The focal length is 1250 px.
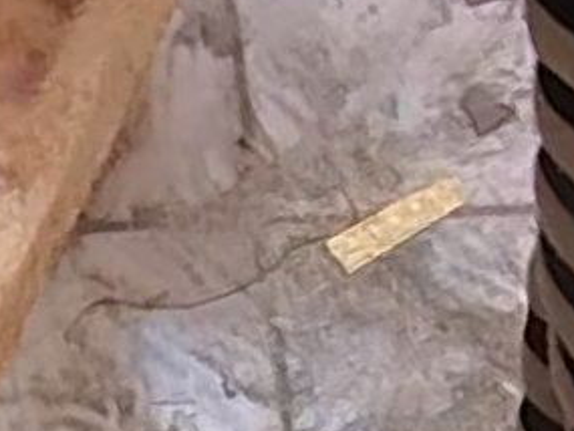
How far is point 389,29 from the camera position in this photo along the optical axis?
0.524 meters

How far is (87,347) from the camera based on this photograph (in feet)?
1.412

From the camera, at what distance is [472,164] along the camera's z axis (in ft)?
1.613

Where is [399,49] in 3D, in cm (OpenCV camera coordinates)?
(4.6, -6.8, 51.9)

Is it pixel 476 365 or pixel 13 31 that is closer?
pixel 13 31

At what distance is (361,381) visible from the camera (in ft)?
1.432

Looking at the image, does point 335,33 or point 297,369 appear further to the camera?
point 335,33

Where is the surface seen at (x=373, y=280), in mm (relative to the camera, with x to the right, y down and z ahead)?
(32, 24, 460)

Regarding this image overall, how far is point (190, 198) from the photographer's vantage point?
469 millimetres

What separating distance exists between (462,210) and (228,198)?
8.9 cm

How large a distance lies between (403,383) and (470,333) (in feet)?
0.105

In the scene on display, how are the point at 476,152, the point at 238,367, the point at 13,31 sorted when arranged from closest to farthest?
the point at 13,31, the point at 238,367, the point at 476,152

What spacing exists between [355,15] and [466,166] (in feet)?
0.278

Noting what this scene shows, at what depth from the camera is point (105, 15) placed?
0.373m

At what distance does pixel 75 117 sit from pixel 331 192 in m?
0.146

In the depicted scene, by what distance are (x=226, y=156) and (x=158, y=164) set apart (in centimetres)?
2.7

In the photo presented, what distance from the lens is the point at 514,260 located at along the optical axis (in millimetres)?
473

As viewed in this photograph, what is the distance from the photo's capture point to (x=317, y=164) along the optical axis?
48.4 cm

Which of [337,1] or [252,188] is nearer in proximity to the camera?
[252,188]

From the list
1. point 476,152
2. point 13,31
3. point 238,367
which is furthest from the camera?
point 476,152

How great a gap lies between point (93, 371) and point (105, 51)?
0.388 ft

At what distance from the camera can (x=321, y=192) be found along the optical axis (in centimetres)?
47.8

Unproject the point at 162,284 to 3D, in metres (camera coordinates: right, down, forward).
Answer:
(-0.045, 0.025, 0.448)
